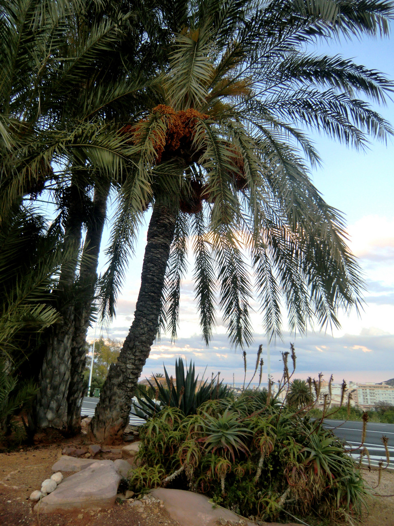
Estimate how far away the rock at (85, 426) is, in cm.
741.0
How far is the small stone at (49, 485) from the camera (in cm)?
368.4
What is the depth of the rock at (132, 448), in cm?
492.6
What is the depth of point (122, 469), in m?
4.184
